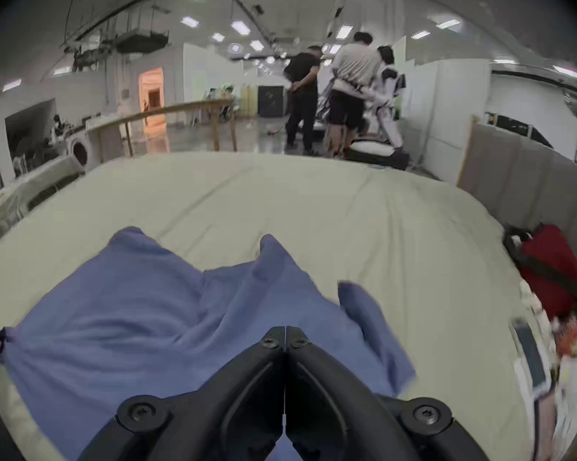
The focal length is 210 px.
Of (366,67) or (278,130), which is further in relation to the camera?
(278,130)

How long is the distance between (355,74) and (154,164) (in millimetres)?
1999

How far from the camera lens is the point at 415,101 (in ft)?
8.494

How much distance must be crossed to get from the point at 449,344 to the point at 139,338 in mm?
392

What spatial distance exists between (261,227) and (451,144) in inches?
112.35

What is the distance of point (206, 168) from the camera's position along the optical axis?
2.294 feet

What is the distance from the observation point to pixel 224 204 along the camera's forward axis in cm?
46.3

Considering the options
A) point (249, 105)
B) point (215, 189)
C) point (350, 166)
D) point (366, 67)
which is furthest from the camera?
point (249, 105)

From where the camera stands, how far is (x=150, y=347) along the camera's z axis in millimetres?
172

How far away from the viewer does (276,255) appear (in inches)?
11.49

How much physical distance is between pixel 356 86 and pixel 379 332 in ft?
7.321

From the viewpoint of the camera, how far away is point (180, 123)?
223.86 inches

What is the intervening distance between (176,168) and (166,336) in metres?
0.711

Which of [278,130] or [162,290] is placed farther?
[278,130]

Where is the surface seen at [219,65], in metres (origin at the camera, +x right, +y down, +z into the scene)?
(-2.413, -5.959, 5.631)

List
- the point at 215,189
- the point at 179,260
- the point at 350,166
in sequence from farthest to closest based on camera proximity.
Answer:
the point at 350,166 → the point at 215,189 → the point at 179,260

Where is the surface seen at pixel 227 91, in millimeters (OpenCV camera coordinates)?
(-2042, -4797, 5885)

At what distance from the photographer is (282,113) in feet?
22.051

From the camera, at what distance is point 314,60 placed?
192.4 cm

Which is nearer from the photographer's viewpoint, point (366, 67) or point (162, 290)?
point (162, 290)

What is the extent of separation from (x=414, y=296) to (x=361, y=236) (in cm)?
15.7

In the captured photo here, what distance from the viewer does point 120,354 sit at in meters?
0.158

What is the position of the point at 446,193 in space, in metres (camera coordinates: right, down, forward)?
(0.621, -0.154, 0.656)
